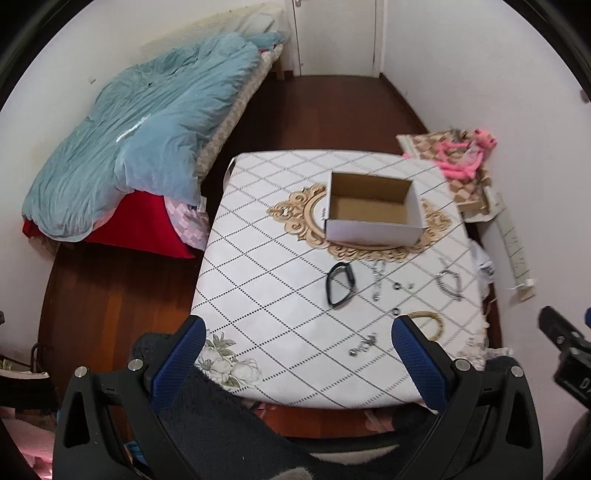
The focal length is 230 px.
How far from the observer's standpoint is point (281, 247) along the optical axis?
17.14 inches

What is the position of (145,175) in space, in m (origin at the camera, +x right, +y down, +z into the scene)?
(-0.372, -0.184, 0.444)

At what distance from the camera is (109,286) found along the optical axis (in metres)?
0.92

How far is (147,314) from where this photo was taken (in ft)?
2.78

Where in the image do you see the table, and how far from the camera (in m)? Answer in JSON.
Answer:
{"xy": [259, 295], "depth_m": 0.393}

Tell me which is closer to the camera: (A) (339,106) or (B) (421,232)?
(B) (421,232)

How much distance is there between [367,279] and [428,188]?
0.986 feet

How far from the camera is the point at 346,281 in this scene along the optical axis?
39.3 cm

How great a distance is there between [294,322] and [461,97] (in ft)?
4.20

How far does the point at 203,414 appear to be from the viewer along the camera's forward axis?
0.26m

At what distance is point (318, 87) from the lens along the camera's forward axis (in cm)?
172.7

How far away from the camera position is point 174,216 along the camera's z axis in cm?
57.1

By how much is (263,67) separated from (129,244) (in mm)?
1272

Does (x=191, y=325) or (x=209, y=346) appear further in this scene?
(x=209, y=346)

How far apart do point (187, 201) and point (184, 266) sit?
20.20 inches

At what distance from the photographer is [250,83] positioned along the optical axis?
0.92m

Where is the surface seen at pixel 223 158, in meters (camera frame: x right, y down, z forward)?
(-0.458, -0.576, 1.278)

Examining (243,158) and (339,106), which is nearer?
(243,158)

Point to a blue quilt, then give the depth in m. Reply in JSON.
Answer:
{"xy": [148, 140], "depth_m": 0.436}
